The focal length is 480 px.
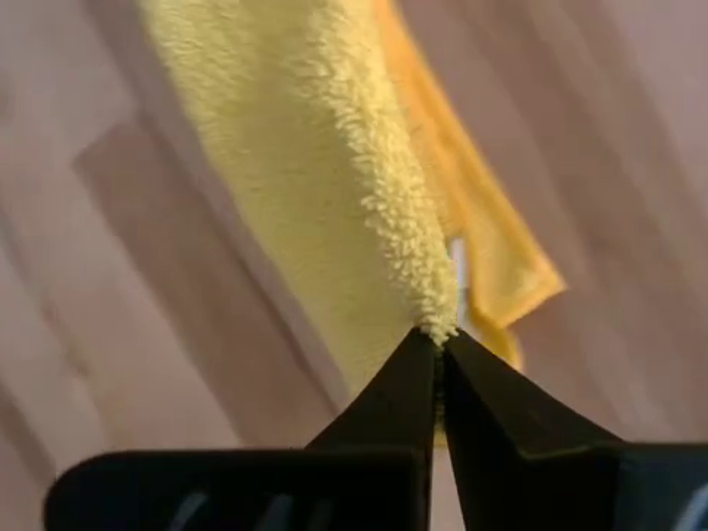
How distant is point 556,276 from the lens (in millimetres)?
152

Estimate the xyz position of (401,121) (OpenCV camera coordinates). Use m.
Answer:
(0.015, -0.044, 0.147)

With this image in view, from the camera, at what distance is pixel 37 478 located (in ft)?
0.761

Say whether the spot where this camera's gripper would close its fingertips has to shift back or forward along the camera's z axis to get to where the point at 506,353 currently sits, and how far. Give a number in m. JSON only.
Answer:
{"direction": "forward", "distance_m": 0.046}

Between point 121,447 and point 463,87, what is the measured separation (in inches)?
8.09

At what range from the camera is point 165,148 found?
0.188 metres

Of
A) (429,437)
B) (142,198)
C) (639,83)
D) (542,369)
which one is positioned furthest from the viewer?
(142,198)

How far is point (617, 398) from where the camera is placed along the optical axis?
0.505ft

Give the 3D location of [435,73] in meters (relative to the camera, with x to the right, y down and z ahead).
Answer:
(0.027, -0.063, 0.156)

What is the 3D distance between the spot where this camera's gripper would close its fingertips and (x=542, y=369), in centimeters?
7.1

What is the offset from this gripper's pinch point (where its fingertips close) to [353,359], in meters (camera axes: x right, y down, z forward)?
(-0.019, 0.015, 0.065)

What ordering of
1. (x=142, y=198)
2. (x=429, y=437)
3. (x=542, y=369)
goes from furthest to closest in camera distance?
(x=142, y=198), (x=542, y=369), (x=429, y=437)

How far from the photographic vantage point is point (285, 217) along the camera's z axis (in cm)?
16.8

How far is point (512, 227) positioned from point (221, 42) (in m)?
0.113

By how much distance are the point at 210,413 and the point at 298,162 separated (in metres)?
0.113

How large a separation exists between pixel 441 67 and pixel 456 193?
0.043 m

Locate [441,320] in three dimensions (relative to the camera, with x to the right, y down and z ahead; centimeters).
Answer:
(1.9, 1.2, 10.3)

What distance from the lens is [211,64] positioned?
165 millimetres

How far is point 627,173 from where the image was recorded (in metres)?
0.143

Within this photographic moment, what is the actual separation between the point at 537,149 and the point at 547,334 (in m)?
0.061

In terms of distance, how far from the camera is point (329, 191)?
0.154m

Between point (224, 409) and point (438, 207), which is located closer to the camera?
point (438, 207)

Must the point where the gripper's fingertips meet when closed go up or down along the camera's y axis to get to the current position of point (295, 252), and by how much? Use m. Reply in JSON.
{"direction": "up", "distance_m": 0.023}

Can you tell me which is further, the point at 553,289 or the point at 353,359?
the point at 353,359

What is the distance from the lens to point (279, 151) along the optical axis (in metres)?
0.160

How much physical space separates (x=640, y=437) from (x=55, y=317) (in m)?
0.236

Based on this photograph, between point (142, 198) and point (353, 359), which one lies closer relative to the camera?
point (353, 359)
